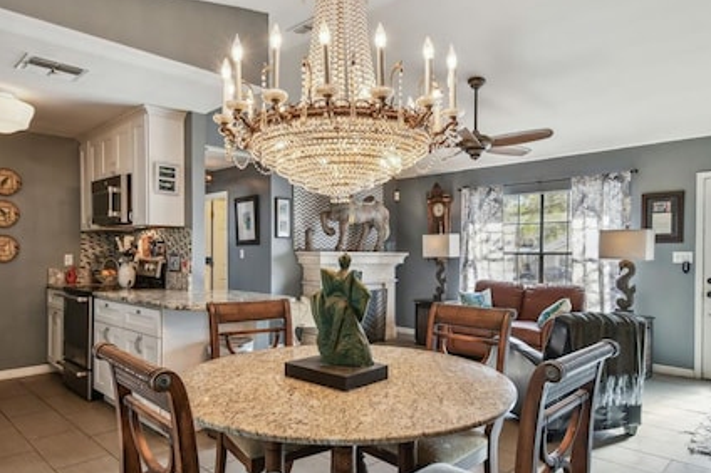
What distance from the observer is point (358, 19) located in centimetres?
201

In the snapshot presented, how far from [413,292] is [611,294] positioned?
105 inches

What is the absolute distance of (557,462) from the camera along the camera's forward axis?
1.26 m

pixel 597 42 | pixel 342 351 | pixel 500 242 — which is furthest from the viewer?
pixel 500 242

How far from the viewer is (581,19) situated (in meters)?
3.37

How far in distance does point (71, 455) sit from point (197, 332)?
102cm

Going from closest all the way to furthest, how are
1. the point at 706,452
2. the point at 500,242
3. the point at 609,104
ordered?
1. the point at 706,452
2. the point at 609,104
3. the point at 500,242

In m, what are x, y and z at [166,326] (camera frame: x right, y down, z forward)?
(-1.27, 0.60, 3.28)

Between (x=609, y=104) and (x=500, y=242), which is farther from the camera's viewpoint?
(x=500, y=242)

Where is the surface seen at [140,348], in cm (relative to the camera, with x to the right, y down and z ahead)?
(-152, 79, 344)

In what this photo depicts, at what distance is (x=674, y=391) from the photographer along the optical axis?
4.41m

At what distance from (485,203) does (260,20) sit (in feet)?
13.2

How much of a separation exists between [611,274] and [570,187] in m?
1.09

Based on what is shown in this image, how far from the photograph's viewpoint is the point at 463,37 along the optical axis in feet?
12.1

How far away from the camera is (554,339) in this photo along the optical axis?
122 inches

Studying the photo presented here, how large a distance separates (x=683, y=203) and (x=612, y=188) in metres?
0.68

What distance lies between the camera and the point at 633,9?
322 centimetres

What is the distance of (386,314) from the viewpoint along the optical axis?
6801mm

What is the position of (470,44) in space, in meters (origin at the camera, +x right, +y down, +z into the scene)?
(0.85, -1.41, 3.76)

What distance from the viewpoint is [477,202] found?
6.63 m

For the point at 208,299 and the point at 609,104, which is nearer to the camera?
the point at 208,299

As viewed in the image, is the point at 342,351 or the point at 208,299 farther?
the point at 208,299

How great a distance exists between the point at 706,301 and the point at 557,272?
4.87 ft
